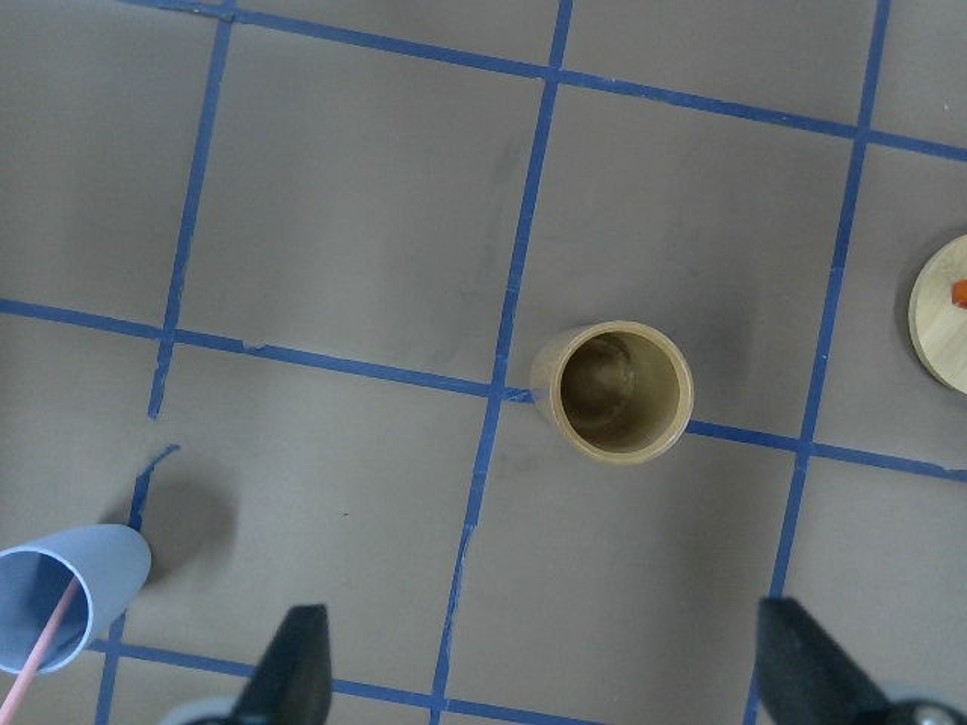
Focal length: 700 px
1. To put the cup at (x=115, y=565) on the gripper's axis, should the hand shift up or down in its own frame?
Down.
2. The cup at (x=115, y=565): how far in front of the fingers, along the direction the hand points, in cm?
29.1 centimeters.
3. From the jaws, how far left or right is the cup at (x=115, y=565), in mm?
Left 257 millimeters.
